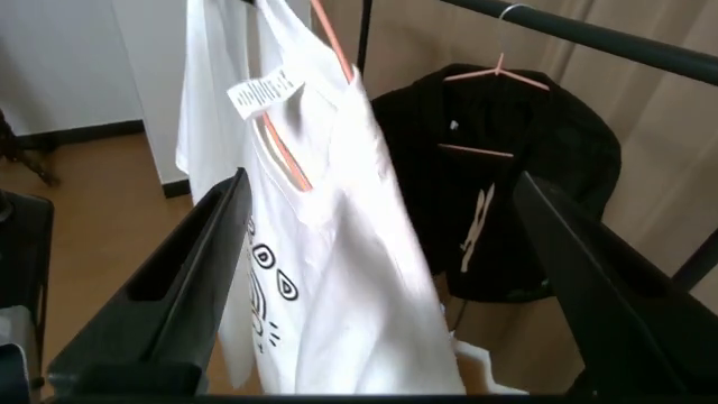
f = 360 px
### How much distance separates the camera from the point at (469, 359)?
Roughly 4.0 feet

### How far does the camera sit from the point at (34, 65)?
Roughly 5.9 feet

### how far away is the point at (64, 174) from the camera in this shot
Roughly 6.3 feet

### Tell me how far into the scene the point at (426, 99) sits, measured from the camera.
Roughly 1.8 feet

### Say which is more distant from the camera: the point at (114, 147) or the point at (452, 190).
The point at (114, 147)

